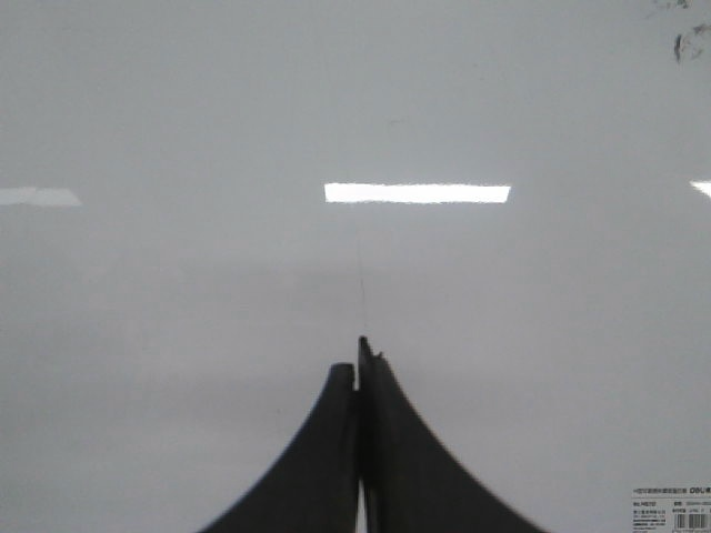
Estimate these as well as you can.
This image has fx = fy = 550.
Question: How far off are the gripper fingertips from the printed label located at (670, 506)?
Answer: Roughly 26.3 centimeters

